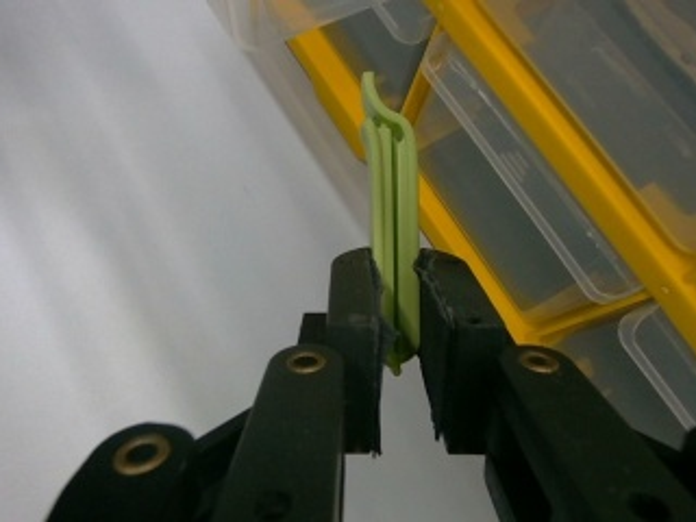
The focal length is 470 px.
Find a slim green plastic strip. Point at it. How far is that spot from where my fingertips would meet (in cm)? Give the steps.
Where the fingertips would meet: at (393, 288), depth ≈ 11.2 cm
Slim green plastic strip: at (392, 233), depth ≈ 8.6 cm
Forward = object depth - fingertip depth = 8.6 - 11.2 = -2.6 cm
Right of the fingertips ≈ -0.2 cm
Down from the fingertips ≈ -1.1 cm
Distance = √(forward² + right² + down²) = √((-2.6)² + (-0.2)² + (-1.1)²) = 2.8 cm
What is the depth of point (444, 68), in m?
0.182
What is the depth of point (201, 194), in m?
0.253
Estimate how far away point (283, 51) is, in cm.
29.5
